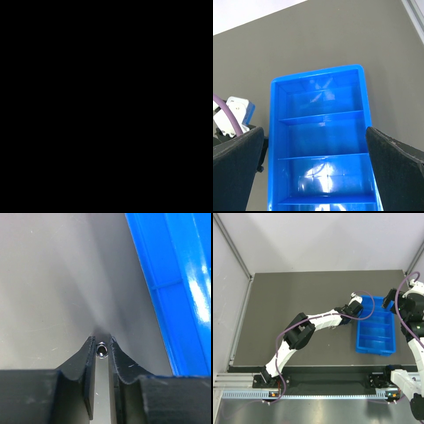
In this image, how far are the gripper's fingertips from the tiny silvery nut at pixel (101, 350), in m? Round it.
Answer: about 0.01m
